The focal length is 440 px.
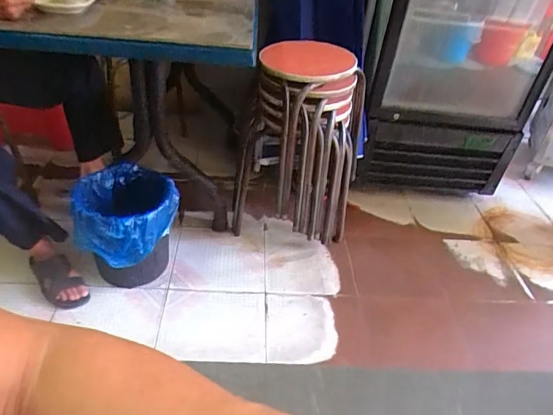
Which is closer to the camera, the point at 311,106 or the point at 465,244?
the point at 311,106

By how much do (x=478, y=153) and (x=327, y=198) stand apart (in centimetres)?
68.9

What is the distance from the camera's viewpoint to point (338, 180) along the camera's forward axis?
4.603ft

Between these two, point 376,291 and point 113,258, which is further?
point 376,291

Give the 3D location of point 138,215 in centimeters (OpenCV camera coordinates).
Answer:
(-36.0, 2.2, 114.1)

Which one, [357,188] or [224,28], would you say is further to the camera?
[357,188]

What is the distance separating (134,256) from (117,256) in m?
0.045

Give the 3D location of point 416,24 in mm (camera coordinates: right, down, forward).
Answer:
(475, -621, 1482)

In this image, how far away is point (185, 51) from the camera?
957 mm

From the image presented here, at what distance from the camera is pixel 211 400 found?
259 millimetres

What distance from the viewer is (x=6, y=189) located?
3.371ft

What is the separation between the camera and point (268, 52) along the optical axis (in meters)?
1.331

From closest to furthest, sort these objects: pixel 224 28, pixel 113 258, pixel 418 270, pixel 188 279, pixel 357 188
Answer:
pixel 224 28
pixel 113 258
pixel 188 279
pixel 418 270
pixel 357 188

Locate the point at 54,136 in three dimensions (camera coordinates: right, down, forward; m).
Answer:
(-0.878, -0.279, 1.730)

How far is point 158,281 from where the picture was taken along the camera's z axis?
1360 mm

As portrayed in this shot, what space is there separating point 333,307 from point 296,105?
634mm

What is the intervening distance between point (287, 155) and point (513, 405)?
3.342 ft

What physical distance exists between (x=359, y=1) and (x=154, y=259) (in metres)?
0.998

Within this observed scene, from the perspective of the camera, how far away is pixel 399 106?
156.7 cm

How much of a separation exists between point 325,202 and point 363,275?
11.64 inches

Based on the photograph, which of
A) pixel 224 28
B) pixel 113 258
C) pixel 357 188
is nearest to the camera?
pixel 224 28

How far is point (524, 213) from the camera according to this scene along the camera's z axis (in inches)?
68.33

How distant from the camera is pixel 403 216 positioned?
5.606 ft
